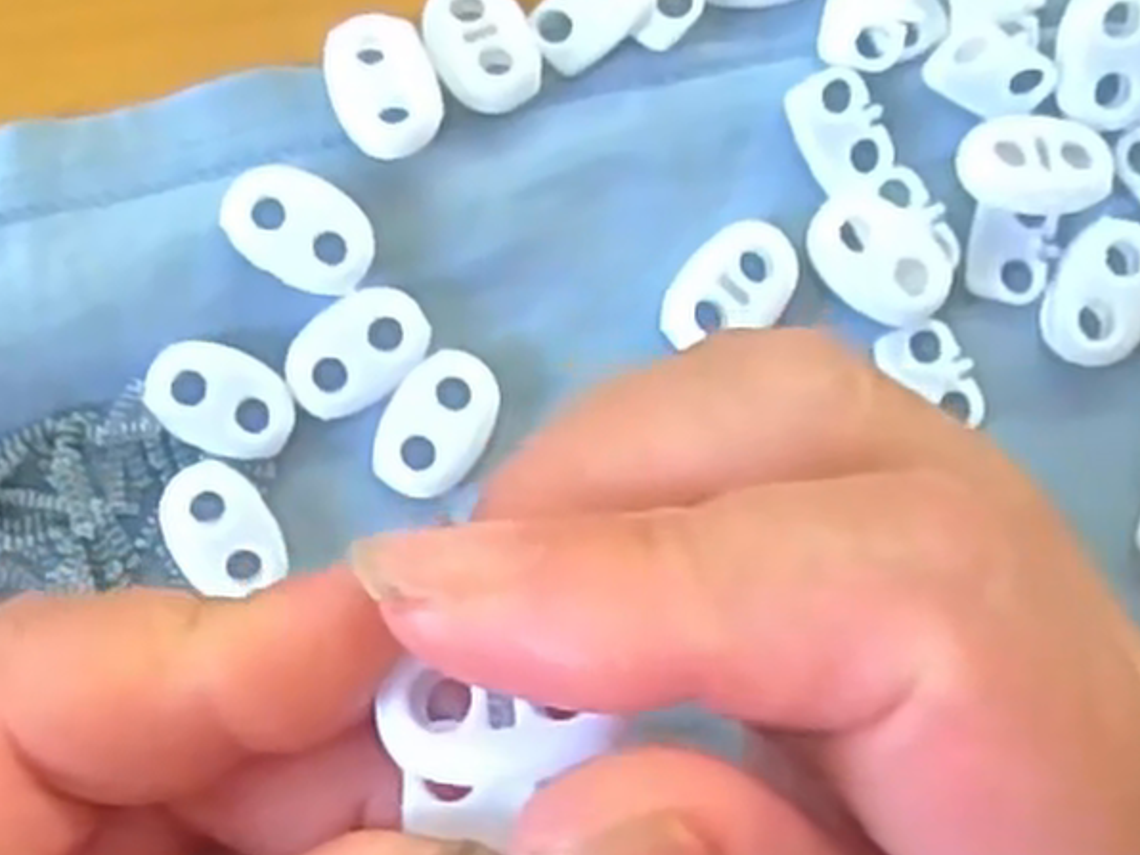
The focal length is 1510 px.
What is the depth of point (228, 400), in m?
0.218
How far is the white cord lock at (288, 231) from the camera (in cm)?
21.9
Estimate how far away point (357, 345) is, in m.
0.219
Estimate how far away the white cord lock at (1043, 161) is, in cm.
22.3
